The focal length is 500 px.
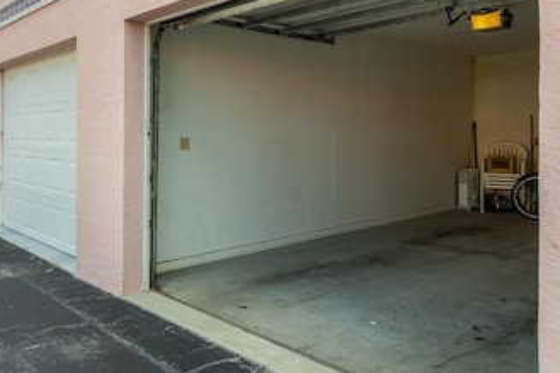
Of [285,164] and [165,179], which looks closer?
[165,179]

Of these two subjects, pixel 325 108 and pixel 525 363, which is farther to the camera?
pixel 325 108

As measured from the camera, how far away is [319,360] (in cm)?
355

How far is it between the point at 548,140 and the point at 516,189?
8.47 meters

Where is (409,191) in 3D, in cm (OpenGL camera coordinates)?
(210, -5, -920)

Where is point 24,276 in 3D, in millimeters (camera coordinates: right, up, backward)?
(-2690, -964, -4954)

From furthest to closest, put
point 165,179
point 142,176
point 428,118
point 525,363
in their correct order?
1. point 428,118
2. point 165,179
3. point 142,176
4. point 525,363

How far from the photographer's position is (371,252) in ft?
22.0

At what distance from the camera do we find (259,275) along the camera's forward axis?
5.50 metres

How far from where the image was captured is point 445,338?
4.11 meters

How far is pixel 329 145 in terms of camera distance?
293 inches

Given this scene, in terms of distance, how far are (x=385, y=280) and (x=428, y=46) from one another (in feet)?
17.2

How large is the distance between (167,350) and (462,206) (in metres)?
8.20

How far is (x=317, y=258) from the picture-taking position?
6.29 metres

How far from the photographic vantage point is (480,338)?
416 centimetres

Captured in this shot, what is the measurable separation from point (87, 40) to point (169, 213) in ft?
6.75

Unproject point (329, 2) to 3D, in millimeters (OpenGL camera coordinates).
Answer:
(495, 1961, -5362)

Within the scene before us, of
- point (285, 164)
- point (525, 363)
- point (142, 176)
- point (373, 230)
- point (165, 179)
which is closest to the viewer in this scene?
point (525, 363)

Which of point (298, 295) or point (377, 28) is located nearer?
point (298, 295)

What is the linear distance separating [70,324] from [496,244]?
5812mm

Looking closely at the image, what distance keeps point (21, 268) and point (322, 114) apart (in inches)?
175

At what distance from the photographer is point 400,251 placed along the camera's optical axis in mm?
6879

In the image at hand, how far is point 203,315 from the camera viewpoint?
13.7 ft
